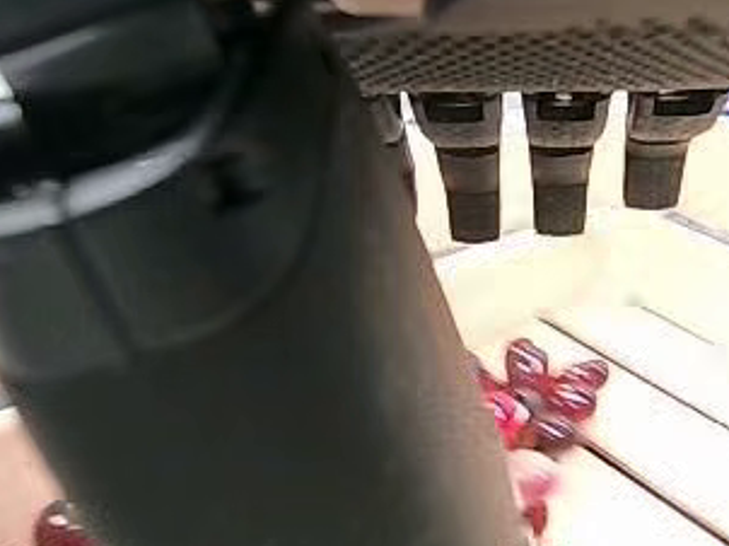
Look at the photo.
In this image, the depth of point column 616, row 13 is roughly 6 cm.
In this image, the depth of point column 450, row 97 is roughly 12 cm.
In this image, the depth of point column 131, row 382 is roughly 6 cm.
